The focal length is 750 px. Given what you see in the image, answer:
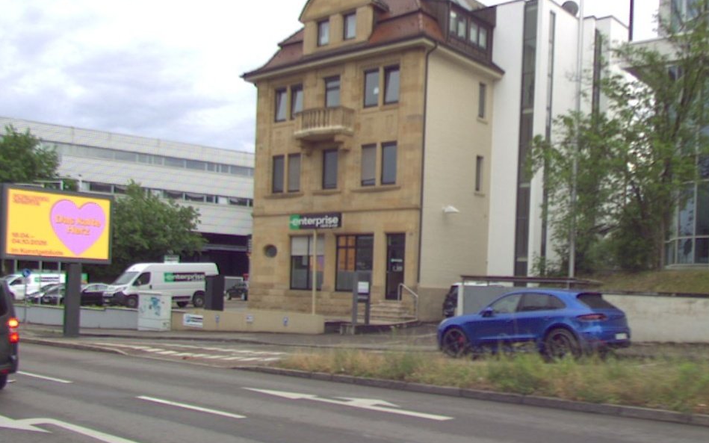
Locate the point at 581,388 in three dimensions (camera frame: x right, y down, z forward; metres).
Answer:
(3.13, 2.23, 9.85)

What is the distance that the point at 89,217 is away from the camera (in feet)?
110

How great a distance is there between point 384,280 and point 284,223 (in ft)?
21.6

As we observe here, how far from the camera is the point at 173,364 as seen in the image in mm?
19083

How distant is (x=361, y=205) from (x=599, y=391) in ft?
73.1

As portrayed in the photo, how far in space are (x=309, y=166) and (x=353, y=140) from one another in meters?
2.80

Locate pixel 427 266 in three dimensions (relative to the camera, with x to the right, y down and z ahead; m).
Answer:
(3.02, 1.78, 30.03)

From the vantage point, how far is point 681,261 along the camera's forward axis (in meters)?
22.6

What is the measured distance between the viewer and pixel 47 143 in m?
79.5

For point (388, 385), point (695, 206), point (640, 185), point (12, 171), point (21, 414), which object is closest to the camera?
point (21, 414)

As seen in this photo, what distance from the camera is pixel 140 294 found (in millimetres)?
41775

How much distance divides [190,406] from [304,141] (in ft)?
73.7

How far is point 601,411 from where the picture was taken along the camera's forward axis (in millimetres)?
9317

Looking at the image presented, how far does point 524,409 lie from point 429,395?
6.28ft

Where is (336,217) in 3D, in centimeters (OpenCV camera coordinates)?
(-70, -17, 3240)

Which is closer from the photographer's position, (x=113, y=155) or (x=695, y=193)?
(x=695, y=193)

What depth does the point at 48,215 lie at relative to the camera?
32.4m

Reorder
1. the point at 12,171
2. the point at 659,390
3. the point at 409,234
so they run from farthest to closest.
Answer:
the point at 12,171, the point at 409,234, the point at 659,390

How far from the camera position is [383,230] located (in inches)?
1205

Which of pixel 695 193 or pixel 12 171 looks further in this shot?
pixel 12 171

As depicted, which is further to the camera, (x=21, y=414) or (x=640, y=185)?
(x=640, y=185)

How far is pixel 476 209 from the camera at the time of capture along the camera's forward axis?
107 feet

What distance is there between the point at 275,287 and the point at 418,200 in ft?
29.3
